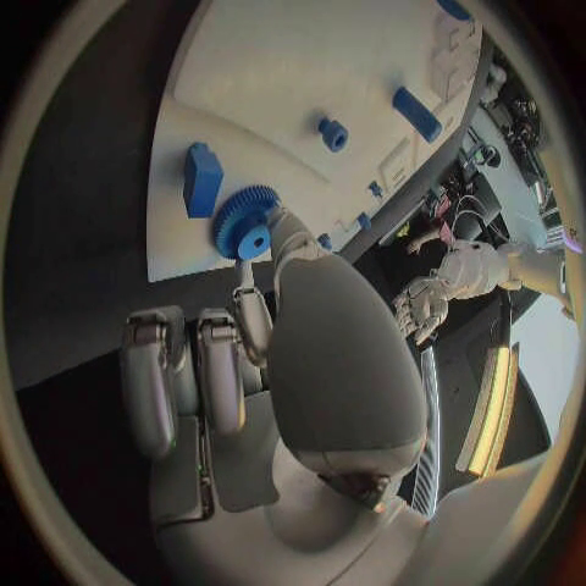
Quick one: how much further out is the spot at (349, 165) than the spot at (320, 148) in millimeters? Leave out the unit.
39

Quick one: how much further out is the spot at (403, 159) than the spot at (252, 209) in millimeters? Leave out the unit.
58

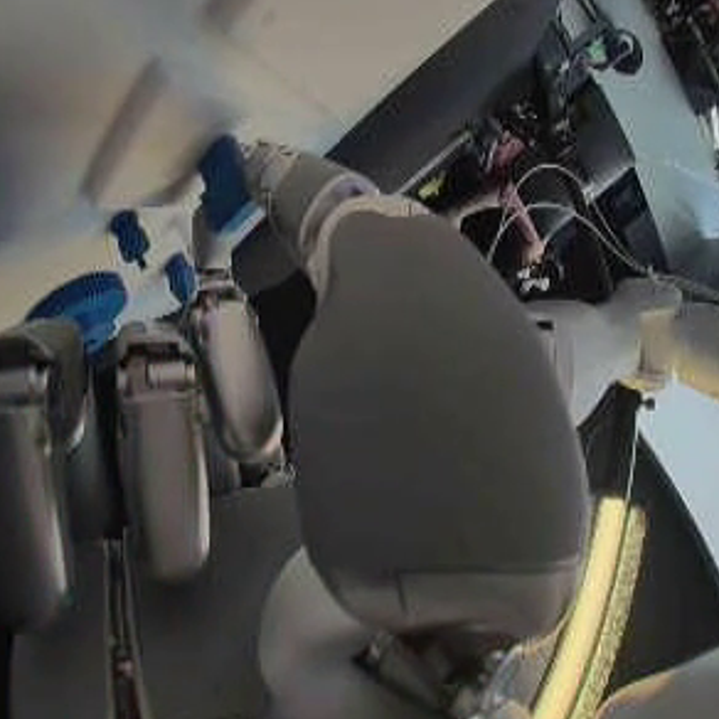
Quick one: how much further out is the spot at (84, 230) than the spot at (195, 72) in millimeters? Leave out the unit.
25

